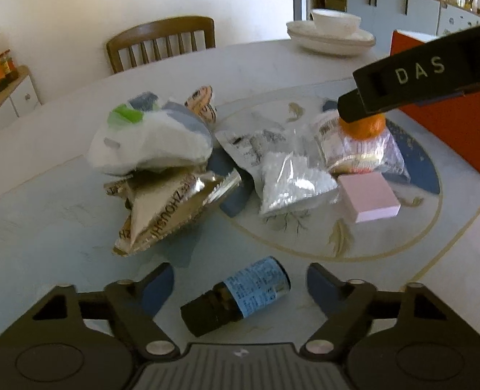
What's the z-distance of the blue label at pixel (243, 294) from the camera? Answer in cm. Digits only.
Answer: 12.8
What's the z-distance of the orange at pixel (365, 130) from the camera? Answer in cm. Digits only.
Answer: 20.5
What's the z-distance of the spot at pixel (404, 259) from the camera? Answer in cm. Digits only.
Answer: 15.9
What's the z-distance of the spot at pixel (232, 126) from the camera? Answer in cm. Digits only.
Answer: 28.3
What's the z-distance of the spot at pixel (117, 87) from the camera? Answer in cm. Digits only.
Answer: 40.3
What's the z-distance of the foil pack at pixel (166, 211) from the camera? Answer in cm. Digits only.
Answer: 13.9
